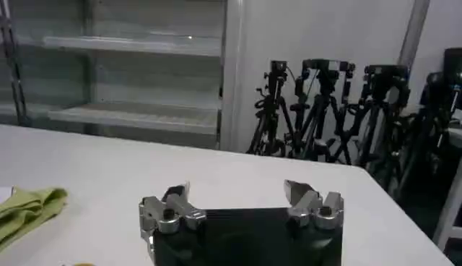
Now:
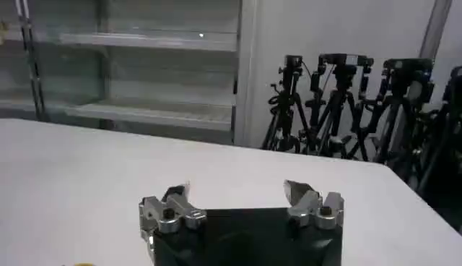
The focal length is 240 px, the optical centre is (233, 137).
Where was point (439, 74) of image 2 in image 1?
[415, 80]
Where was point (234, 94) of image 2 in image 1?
[220, 98]
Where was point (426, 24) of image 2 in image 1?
[404, 32]
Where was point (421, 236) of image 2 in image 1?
[392, 233]
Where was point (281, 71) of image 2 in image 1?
[266, 75]
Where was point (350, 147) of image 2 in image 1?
[334, 149]
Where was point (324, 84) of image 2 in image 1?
[308, 88]
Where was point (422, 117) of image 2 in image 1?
[401, 121]
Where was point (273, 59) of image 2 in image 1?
[258, 64]
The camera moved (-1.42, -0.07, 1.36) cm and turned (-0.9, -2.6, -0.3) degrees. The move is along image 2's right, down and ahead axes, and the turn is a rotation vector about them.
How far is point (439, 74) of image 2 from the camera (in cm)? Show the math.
In image 1: (415, 80)
Lens distortion: small
Corrected for the turn = (415, 80) rotated by (0.9, 2.6, 0.3) degrees = (434, 75)
Disparity in x = 434 - 439 = -5 px, too small to triangulate
Depth by eye ~ 145.9 cm
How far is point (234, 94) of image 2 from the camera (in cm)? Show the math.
In image 1: (220, 98)
Lens distortion: small
Corrected for the turn = (220, 98) rotated by (0.9, 2.6, 0.3) degrees = (231, 94)
Disparity in x = 231 - 234 = -3 px, too small to triangulate
Depth by eye ~ 100.2 cm
